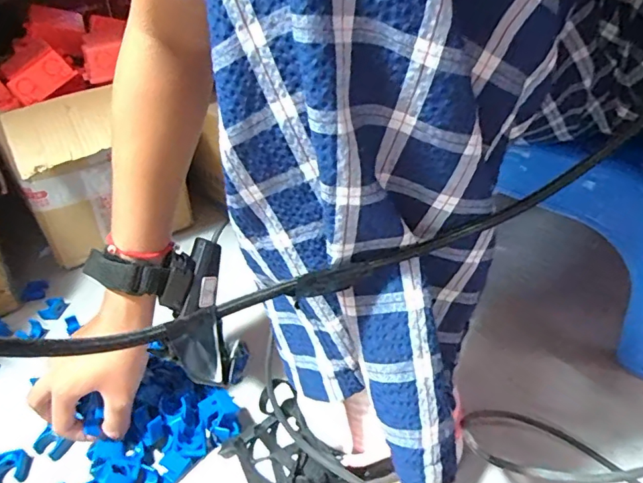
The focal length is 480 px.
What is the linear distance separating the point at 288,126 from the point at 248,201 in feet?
0.143

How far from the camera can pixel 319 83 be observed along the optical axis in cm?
15.9

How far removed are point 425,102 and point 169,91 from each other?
20.6 centimetres

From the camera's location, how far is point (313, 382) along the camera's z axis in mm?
302

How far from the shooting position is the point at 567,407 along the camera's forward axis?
17.78 inches

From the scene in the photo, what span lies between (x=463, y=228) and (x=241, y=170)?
10.2 centimetres

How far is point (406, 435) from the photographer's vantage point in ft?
0.727

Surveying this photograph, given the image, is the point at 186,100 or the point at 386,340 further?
the point at 186,100

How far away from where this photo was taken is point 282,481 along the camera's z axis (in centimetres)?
32.1

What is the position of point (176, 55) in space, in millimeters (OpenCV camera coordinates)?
(-96, -123, 306)

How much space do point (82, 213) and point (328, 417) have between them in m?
0.472

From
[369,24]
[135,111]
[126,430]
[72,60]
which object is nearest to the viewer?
[369,24]

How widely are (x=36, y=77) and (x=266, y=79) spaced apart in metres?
0.493

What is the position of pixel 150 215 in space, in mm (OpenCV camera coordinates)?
(-130, -20, 353)

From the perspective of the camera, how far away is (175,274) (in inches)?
14.16

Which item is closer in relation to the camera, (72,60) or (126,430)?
(126,430)

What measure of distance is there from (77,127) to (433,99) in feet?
1.558

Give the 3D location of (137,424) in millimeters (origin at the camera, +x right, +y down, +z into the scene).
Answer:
(-156, 155, 404)

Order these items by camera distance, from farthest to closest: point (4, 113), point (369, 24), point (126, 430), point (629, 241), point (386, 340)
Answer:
point (4, 113), point (629, 241), point (126, 430), point (386, 340), point (369, 24)

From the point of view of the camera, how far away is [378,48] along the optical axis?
0.167 meters

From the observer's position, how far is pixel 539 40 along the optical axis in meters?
0.189

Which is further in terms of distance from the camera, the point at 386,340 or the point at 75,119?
the point at 75,119

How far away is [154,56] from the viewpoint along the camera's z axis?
0.977ft
